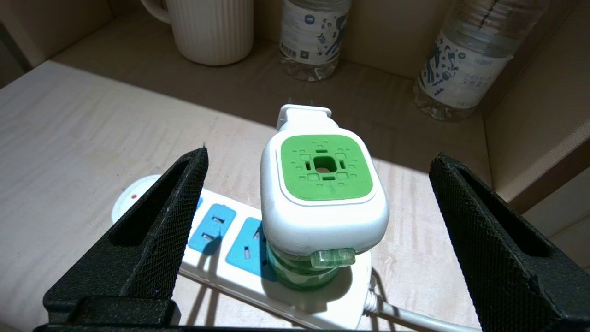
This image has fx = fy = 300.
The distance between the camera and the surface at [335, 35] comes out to 30.0 cm.
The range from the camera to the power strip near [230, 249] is 17.8 cm.
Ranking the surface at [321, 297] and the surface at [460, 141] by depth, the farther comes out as the surface at [460, 141].
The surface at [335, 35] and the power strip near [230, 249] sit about 23.2 cm from each other.
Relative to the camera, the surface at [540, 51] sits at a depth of 26.4 cm.
